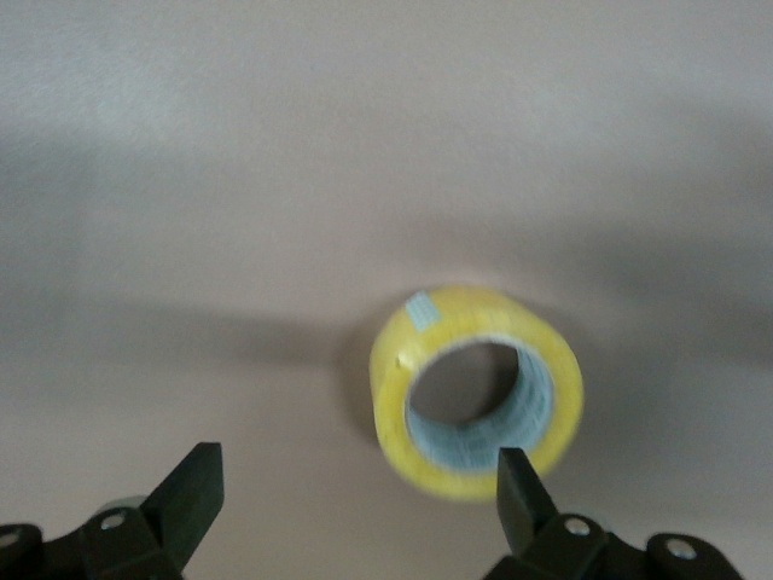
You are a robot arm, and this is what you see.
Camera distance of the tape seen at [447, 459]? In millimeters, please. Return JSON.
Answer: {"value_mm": 254}
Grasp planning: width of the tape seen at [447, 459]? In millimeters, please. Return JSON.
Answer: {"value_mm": 111}
